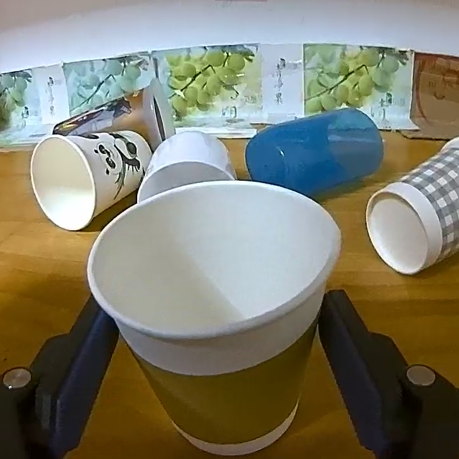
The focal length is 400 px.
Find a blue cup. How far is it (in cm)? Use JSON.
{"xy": [315, 154], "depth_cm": 28.9}
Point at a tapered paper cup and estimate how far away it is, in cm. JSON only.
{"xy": [211, 275], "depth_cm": 13.4}
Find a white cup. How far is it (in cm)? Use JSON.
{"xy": [79, 174], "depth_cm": 27.1}
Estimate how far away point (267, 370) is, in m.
0.093
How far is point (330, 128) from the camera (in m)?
0.306
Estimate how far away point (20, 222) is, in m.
0.306
